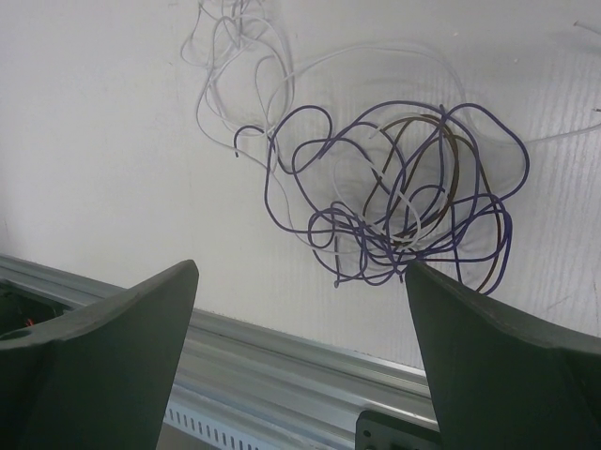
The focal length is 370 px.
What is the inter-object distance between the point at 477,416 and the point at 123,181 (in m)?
0.36

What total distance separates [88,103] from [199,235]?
0.579ft

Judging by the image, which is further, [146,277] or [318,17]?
[146,277]

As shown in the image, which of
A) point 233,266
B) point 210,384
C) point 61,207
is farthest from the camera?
point 61,207

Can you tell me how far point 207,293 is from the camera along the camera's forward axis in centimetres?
35.0

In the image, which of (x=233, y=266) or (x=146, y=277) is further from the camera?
(x=146, y=277)

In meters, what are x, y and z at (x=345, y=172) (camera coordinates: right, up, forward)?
(0.030, 0.040, 0.256)

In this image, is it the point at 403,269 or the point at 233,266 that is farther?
the point at 233,266

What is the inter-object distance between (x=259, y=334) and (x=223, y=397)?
9.9cm

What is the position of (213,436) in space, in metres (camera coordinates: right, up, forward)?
(-0.096, -0.226, 0.397)

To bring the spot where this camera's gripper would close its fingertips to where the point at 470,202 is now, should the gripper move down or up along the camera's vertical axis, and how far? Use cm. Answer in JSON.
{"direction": "up", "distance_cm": 3.4}

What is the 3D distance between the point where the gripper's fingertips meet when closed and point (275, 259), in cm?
15.4

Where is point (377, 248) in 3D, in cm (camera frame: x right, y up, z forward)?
(5.3, -1.3, 25.8)

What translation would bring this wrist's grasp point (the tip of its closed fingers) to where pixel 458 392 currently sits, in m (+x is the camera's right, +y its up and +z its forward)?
(0.045, -0.027, -0.049)

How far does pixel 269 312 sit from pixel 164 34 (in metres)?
0.25

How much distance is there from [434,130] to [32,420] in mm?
224

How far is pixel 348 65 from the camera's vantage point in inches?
9.31

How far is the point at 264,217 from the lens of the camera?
0.974 ft

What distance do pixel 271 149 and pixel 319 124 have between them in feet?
0.14

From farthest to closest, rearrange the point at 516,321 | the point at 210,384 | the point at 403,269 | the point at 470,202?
the point at 210,384 → the point at 403,269 → the point at 470,202 → the point at 516,321

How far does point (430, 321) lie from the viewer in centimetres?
12.1

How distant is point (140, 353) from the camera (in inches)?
3.93

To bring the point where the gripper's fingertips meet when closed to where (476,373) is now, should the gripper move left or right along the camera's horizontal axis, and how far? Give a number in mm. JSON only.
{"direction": "right", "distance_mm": 44}

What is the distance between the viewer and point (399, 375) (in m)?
0.28

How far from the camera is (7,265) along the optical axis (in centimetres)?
52.1

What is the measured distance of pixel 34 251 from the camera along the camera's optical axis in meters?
0.48

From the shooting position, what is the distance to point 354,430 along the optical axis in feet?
1.01
